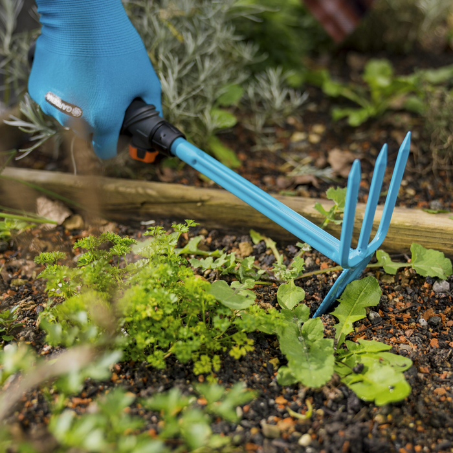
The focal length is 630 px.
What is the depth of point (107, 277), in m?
0.519
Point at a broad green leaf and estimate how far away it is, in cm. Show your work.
Pixel: (355, 305)
Edge pixels: (335, 337), (373, 277)
Size in pixels = sqrt((373 - 335)^2 + (337 - 277)^2) = 71 px
Actual size: about 6.4 cm
Depth = focal length * actual size / size in pixels = 630 * 6.4 / 71 = 56.8 cm
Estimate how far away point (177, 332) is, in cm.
50.9
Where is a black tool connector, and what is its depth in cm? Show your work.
Pixel: (149, 128)
Edge pixels: (127, 110), (171, 145)
Size in pixels = sqrt((171 - 127)^2 + (145 - 110)^2) = 56 px
Actual size: about 5.5 cm
Depth = focal length * actual size / size in pixels = 630 * 5.5 / 56 = 61.9 cm
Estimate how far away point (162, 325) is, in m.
0.503
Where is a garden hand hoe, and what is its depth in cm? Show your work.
Pixel: (270, 207)
Edge pixels: (123, 125), (383, 238)
Size in pixels = sqrt((383 - 123)^2 + (238 - 125)^2) = 283 px
Actual size: about 25.3 cm
Depth = focal length * actual size / size in pixels = 630 * 25.3 / 283 = 56.3 cm
